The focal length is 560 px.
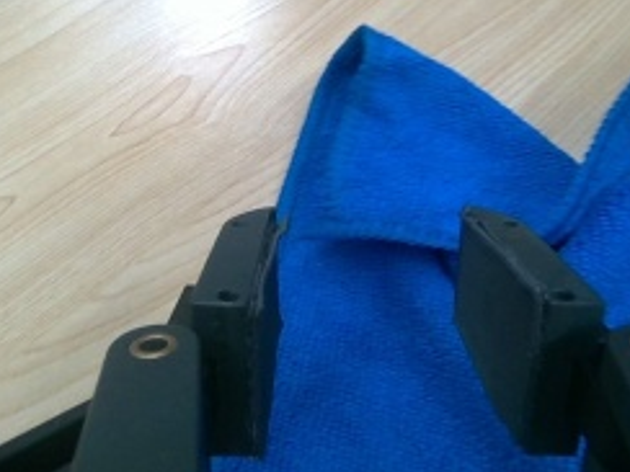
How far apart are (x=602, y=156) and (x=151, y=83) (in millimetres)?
153

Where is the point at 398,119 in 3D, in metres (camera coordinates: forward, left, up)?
(0.183, -0.027, 0.038)

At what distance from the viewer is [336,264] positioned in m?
0.161

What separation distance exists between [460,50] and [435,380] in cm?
13.2

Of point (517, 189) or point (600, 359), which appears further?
point (517, 189)

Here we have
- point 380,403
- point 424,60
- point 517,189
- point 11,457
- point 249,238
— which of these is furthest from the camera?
point 424,60

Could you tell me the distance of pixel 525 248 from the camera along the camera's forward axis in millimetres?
87

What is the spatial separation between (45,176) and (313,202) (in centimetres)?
9.1

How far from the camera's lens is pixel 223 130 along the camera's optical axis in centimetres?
19.3

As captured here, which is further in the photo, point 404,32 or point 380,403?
point 404,32

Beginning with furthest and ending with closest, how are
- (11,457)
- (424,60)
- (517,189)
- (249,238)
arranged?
1. (424,60)
2. (517,189)
3. (249,238)
4. (11,457)

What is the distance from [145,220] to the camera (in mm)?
173

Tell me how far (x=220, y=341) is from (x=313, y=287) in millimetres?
84

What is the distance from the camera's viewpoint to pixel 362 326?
14.6cm

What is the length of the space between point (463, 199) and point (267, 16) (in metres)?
0.116

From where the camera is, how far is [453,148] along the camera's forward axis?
179 millimetres

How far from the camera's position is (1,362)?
0.492ft

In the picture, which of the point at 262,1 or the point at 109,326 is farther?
the point at 262,1

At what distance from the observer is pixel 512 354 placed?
8.1 cm

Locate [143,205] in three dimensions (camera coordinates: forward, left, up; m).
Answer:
(0.177, 0.054, 0.010)

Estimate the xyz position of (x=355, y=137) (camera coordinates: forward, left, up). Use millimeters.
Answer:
(181, -13, 32)

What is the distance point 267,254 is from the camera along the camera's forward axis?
8.9 centimetres

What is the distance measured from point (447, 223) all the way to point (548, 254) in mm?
79
